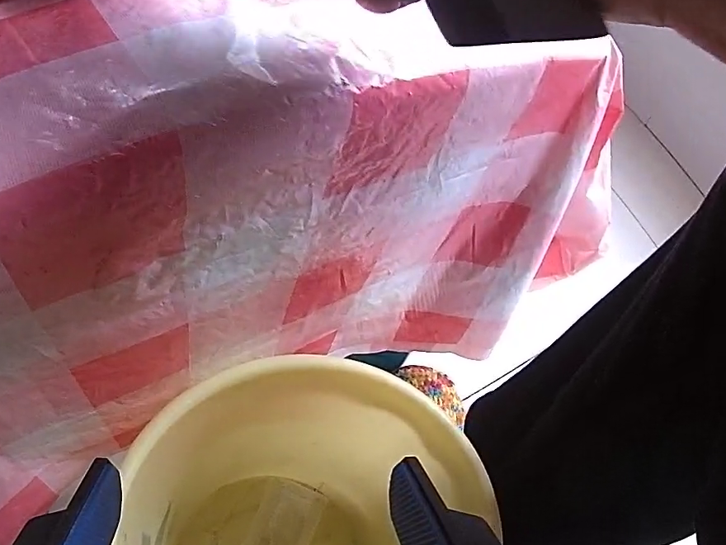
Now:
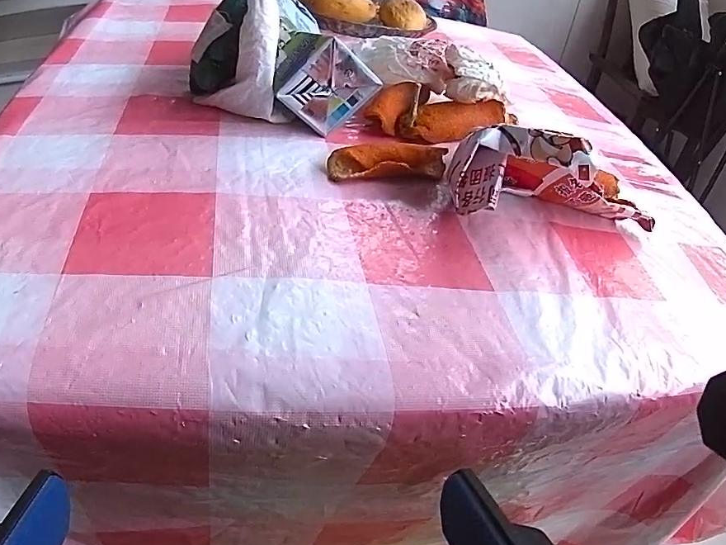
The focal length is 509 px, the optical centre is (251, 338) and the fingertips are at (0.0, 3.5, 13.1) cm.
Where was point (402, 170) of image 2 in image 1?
out of view
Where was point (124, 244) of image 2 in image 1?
out of view
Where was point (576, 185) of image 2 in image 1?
out of view
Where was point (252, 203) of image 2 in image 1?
out of view
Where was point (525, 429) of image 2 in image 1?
[177, 166]
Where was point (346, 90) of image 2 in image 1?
out of view
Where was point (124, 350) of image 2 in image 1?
out of view
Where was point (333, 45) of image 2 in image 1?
out of view
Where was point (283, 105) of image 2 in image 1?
out of view
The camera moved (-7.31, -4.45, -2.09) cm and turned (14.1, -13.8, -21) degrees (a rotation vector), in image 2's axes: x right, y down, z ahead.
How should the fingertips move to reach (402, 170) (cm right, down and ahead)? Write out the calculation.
In image 1: out of view, so can't triangulate
Depth ≈ 23.0 cm
Right of the camera ≈ 7.3 cm
Down from the camera ≈ -8.1 cm
Offset = (right, down, depth) − fingertips = (7.3, -8.1, 23.0) − (0.0, 3.5, 13.1) = (7.3, -11.6, 9.9) cm
Between the fingers? no
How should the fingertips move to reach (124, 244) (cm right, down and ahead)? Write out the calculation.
In image 1: out of view, so can't triangulate
Depth ≈ 18.7 cm
Right of the camera = (x − centre x) × depth / focal length = (124 − 251) × 18.7 / 509 = -4.7 cm
Down from the camera = (y − centre y) × depth / focal length = (244 − 338) × 18.7 / 509 = -3.5 cm
Offset = (right, down, depth) − fingertips = (-4.7, -3.5, 18.7) − (0.0, 3.5, 13.1) = (-4.7, -7.0, 5.6) cm
Between the fingers? no
